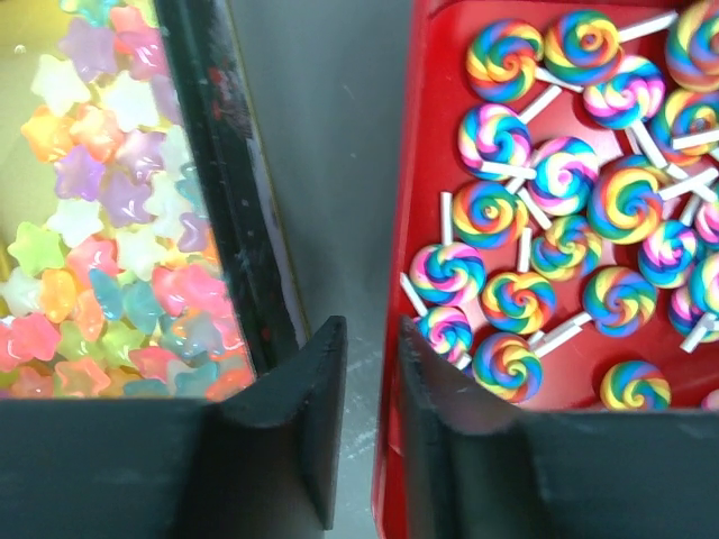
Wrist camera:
<question>Looking at the image, is the red tray at x=445, y=25 situated on the gripper's left or right?</question>
<answer>right</answer>
<question>How far is it, along the gripper's heading, from the fingertips to the red tray at x=445, y=25, in centimetres? A rough figure will do.</question>
<answer>8</answer>
